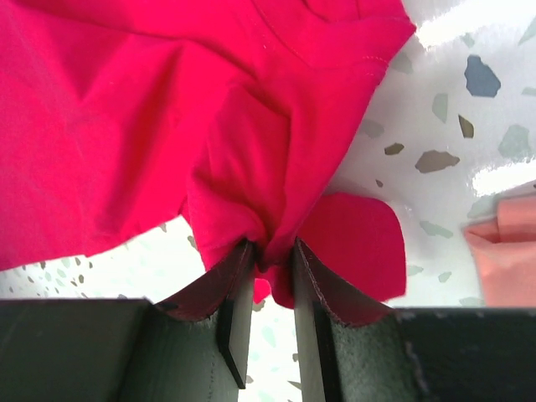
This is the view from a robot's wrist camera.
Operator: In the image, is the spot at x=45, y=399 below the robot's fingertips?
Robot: Yes.
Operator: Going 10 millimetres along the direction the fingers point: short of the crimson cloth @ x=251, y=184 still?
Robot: Yes.
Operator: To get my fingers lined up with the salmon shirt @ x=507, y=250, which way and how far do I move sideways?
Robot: Approximately 11.2 centimetres right.
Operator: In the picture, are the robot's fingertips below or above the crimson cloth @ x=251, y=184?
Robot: The robot's fingertips appear below the crimson cloth @ x=251, y=184 in the picture.
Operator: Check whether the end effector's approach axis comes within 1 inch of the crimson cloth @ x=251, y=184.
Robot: Yes.
